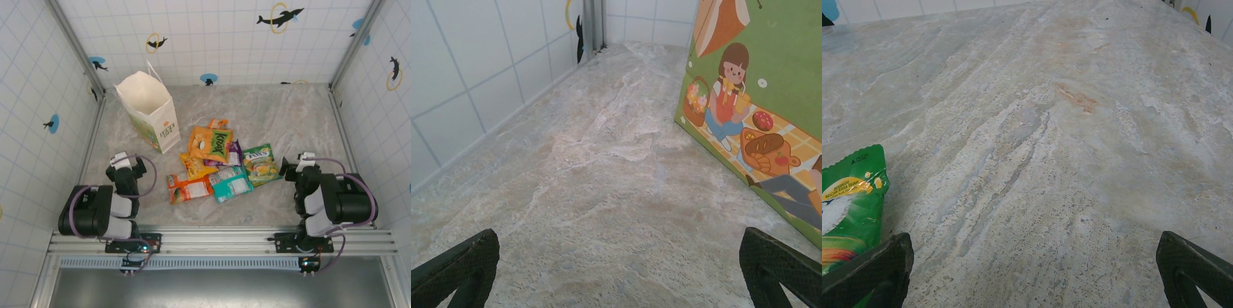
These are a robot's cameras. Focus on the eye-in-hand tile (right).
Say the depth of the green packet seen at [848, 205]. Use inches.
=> 5
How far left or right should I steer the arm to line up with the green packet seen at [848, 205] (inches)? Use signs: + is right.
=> -4
